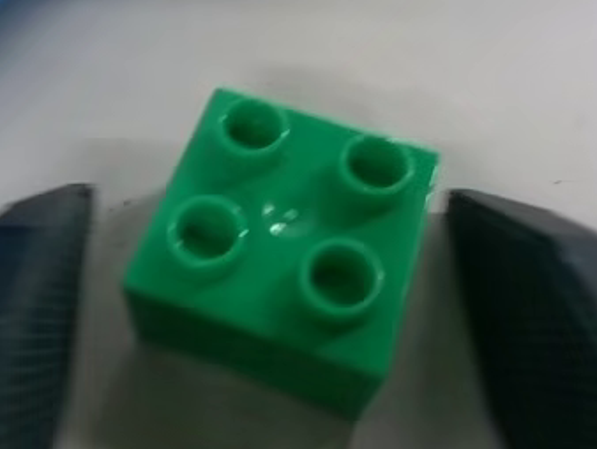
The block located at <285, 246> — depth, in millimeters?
Looks like 84 millimeters.

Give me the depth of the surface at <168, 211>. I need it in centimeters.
The camera is 8.4 centimeters from the surface at <168, 211>.

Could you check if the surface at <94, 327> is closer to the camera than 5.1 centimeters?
nope

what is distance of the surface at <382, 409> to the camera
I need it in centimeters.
It's 9.3 centimeters away.

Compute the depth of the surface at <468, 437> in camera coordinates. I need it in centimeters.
That's 9.1 centimeters.

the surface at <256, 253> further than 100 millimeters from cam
nope

